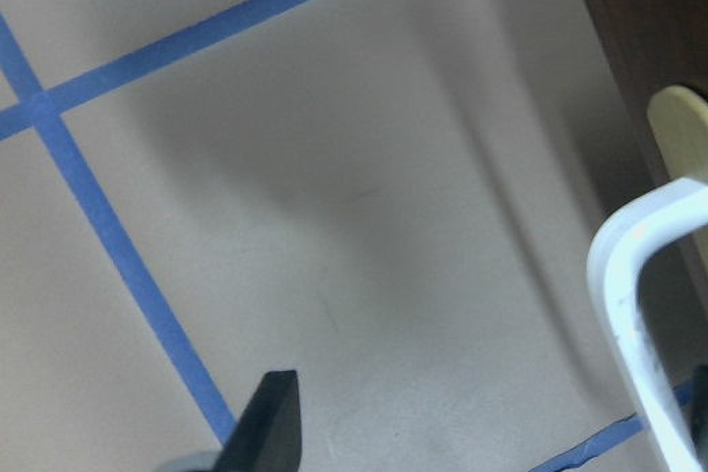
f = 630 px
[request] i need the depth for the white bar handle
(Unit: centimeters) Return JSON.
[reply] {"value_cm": 14.4}
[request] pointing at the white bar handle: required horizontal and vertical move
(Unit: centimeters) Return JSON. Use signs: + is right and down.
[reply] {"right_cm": 4.2, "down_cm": -4.7}
